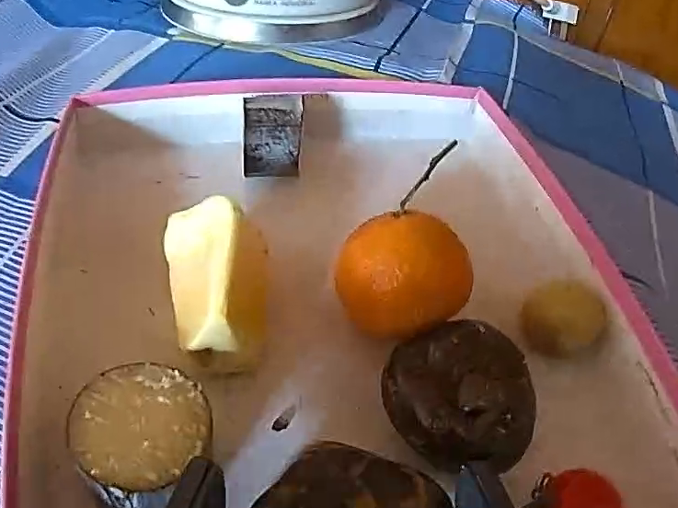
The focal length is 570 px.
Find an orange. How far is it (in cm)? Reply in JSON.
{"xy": [405, 274], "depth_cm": 15.8}
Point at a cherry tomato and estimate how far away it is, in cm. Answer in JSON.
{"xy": [579, 498], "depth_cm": 13.2}
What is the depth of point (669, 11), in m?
0.382
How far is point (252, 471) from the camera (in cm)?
14.8
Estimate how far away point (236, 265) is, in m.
0.149
